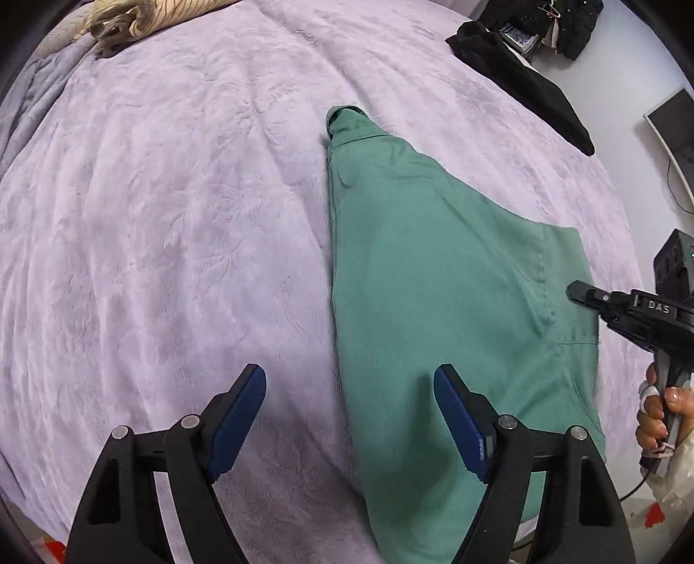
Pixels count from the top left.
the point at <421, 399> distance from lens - 14 centimeters.
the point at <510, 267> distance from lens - 18 centimeters.
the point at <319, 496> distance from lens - 14 centimeters.
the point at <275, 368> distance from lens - 17 centimeters.
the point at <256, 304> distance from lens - 18 centimeters.
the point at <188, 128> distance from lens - 20 centimeters.
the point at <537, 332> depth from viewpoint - 18 centimeters.
